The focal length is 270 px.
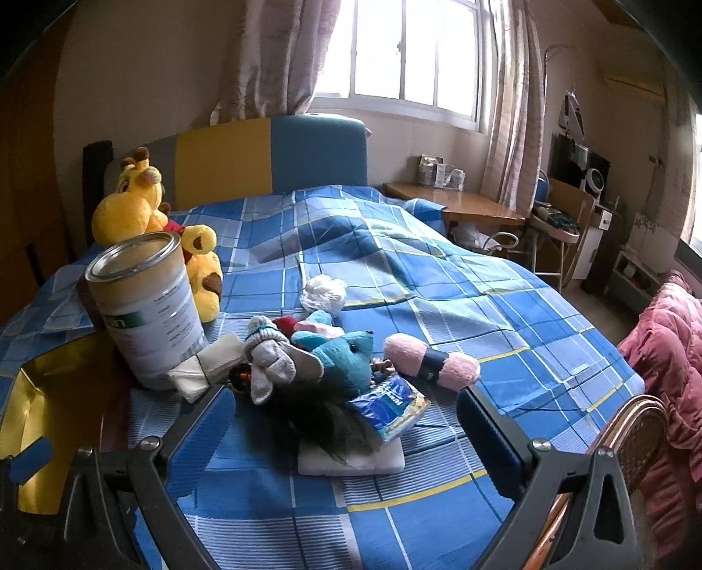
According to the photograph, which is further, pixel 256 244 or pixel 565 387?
pixel 256 244

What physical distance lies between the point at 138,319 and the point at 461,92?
1.830 m

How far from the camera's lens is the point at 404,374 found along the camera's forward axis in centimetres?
32.3

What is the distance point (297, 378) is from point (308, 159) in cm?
88.4

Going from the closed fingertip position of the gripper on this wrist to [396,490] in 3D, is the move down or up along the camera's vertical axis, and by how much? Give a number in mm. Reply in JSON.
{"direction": "down", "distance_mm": 131}

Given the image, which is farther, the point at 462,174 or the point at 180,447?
the point at 462,174

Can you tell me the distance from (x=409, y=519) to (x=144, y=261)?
0.338 m

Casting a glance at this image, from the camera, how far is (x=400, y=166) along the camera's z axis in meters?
1.259

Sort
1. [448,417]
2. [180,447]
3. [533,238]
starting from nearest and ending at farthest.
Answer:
[180,447] < [448,417] < [533,238]

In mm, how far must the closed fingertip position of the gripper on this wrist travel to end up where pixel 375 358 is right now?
225

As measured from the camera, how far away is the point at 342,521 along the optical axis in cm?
17.2

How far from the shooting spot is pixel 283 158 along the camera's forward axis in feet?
2.815

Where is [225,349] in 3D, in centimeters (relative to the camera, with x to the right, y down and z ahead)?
(-14.2, 5.1, 29.6)

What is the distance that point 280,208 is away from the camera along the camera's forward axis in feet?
2.538

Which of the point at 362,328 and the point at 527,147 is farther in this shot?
the point at 527,147

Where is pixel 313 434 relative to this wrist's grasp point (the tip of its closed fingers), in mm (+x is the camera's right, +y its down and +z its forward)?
(-30, 80, 95)

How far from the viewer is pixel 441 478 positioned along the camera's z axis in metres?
0.210

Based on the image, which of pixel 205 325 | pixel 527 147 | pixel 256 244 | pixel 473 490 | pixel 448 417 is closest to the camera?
pixel 473 490

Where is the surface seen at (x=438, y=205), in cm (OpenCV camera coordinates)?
(34.5, -36.9, 90.2)

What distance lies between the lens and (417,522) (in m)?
0.171

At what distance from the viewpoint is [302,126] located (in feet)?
2.760

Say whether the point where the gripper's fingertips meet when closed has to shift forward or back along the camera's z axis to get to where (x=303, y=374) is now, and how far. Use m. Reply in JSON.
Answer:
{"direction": "forward", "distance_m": 0.118}

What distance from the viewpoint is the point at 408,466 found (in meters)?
0.223

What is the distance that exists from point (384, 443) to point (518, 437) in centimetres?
16.2

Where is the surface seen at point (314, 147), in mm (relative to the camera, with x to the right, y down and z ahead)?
(-115, -589, 876)

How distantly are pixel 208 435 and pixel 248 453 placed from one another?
0.585 feet

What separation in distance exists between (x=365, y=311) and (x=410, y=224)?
46.5 centimetres
